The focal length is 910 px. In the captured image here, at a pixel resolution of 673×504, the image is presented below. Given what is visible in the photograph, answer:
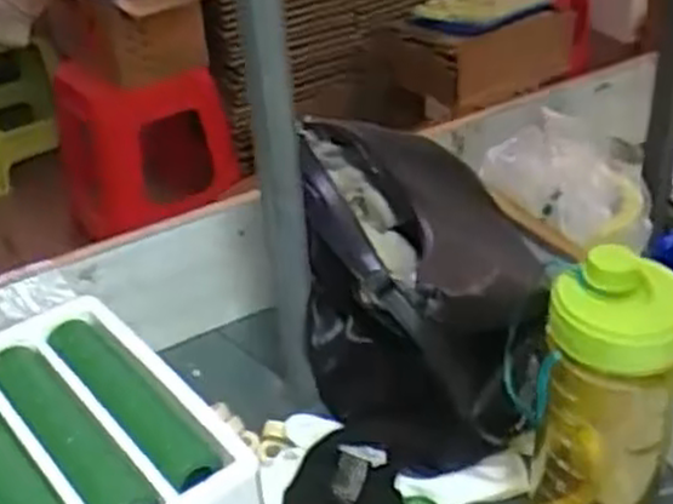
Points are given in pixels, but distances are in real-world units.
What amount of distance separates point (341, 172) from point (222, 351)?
8.58 inches

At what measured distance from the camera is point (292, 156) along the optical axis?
67.2cm

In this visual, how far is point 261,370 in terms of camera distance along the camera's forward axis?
32.67 inches

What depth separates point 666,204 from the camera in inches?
37.12

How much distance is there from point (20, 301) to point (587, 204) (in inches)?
18.68

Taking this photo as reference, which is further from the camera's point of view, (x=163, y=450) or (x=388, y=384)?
(x=388, y=384)

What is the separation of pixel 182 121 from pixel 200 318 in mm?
1227

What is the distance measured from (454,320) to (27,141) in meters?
1.895

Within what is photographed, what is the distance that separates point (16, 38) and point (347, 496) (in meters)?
1.917

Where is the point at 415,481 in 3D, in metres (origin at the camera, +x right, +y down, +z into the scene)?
(0.058, 0.169, 0.666)

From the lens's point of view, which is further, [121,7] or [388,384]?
[121,7]

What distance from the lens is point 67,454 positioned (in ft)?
2.037

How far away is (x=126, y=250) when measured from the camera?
2.602ft

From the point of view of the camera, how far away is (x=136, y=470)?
1.993ft

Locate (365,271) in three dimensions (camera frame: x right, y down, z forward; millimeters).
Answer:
(19, 13, 602)

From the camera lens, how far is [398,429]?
680mm

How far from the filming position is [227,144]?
2097 millimetres

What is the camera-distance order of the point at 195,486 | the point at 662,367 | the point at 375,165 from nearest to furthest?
the point at 662,367 < the point at 195,486 < the point at 375,165

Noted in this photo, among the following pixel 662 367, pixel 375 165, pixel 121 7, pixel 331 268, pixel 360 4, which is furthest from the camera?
pixel 360 4

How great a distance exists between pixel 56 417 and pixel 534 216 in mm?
416

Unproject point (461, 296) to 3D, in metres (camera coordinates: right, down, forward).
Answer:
(0.084, 0.030, 0.607)

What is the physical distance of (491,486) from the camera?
0.681 meters

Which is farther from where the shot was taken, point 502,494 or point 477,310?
point 502,494
